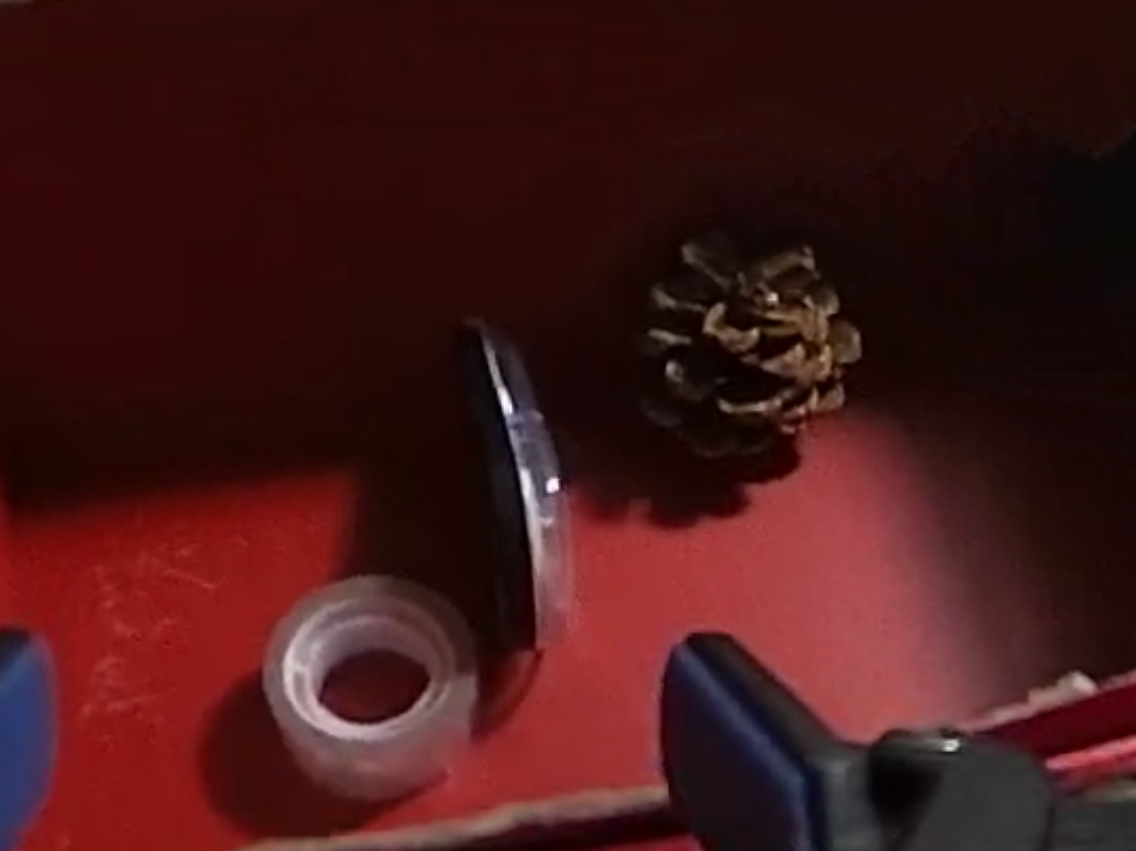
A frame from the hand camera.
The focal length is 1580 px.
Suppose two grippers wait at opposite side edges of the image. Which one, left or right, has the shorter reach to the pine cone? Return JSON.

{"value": "right"}

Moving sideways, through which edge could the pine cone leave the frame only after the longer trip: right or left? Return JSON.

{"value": "left"}

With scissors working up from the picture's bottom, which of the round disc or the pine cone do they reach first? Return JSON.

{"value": "the round disc"}

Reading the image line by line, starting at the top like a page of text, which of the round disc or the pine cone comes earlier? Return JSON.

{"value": "the pine cone"}

